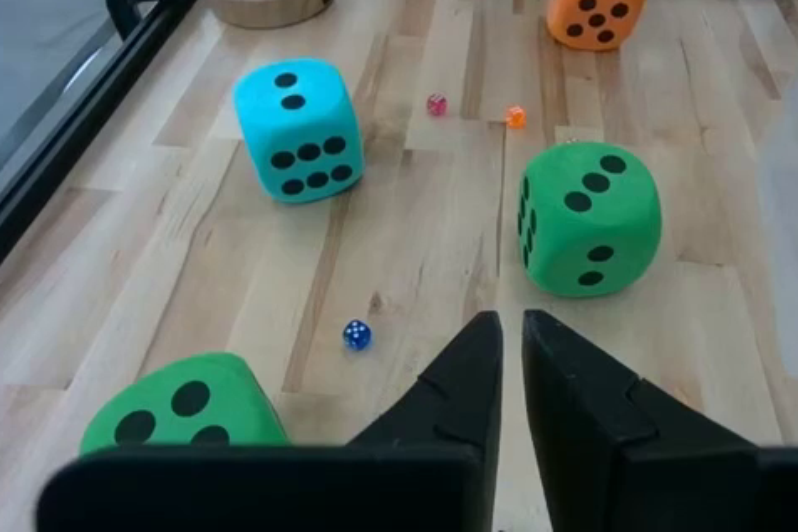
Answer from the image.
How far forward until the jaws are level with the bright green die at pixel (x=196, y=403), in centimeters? around 11 cm
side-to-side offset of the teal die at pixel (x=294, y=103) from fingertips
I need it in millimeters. 132 mm to the left
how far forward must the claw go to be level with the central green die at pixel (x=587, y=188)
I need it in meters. around 0.23 m
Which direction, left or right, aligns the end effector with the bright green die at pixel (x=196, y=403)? left
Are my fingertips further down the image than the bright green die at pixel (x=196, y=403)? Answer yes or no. no
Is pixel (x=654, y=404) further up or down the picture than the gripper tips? down
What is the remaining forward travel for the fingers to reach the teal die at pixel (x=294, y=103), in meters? around 0.30 m
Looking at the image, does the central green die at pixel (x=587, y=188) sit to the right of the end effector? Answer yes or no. yes
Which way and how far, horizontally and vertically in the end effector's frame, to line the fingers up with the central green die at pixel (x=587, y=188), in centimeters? 7 cm to the right, then 3 cm down
